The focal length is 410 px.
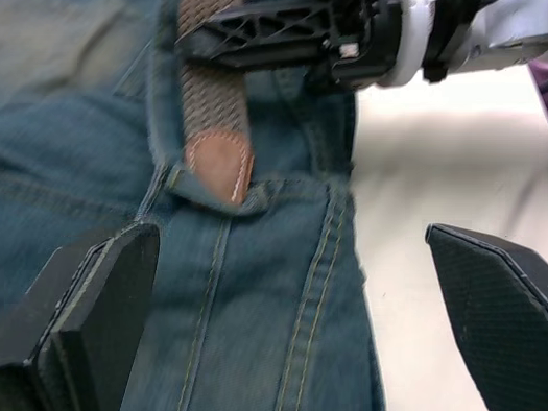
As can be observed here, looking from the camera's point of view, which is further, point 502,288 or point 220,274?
point 220,274

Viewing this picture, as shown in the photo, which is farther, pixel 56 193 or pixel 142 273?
pixel 56 193

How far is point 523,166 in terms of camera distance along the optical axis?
0.30m

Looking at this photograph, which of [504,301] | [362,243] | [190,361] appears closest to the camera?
[504,301]

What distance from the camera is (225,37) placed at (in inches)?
8.02

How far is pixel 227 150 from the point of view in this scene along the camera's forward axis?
216 millimetres

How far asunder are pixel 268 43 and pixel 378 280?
0.447ft

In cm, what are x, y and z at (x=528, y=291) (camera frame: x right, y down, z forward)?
(4.3, 1.4, 6.8)

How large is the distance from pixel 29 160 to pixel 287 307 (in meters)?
0.15

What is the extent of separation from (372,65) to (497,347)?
6.64 inches

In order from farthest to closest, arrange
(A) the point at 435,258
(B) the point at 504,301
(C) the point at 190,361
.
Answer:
1. (C) the point at 190,361
2. (A) the point at 435,258
3. (B) the point at 504,301

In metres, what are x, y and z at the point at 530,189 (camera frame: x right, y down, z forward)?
(0.178, -0.011, 0.284)

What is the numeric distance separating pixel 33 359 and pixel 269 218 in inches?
6.60

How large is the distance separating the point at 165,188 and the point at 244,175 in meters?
0.04

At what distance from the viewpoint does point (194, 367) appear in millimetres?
173

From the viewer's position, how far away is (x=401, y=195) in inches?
10.45

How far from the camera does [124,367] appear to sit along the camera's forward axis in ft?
0.25

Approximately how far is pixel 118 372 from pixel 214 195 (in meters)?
0.14

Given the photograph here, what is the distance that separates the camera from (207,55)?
207 mm

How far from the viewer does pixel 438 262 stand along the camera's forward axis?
101 millimetres

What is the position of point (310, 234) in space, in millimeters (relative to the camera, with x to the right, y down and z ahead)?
(19, 15, 219)

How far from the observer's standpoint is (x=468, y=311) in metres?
0.09
